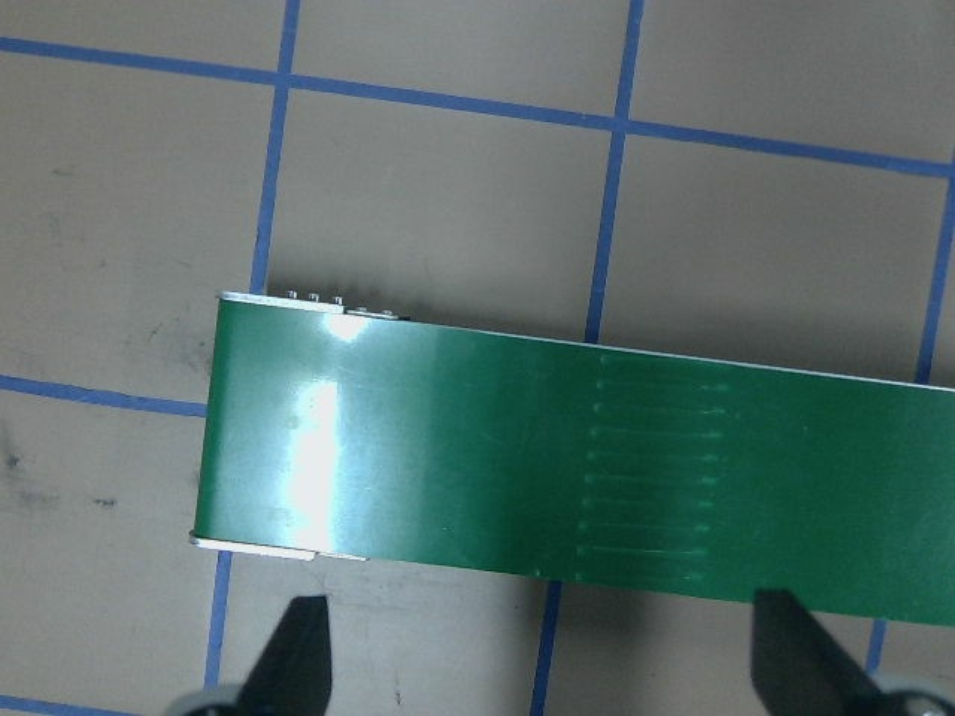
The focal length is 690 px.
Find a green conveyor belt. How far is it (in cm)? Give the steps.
Position in the image: (406, 440)
Edges: (573, 581), (600, 348)
Apparent size = √((600 − 573)² + (581 − 348)²) = 235 px
Physical size ≈ 14.6 cm
Distance = focal length × physical size / apparent size = 690 × 14.6 / 235 = 42.9 cm
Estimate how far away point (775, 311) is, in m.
0.50
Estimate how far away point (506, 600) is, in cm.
50.8
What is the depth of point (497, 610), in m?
0.51
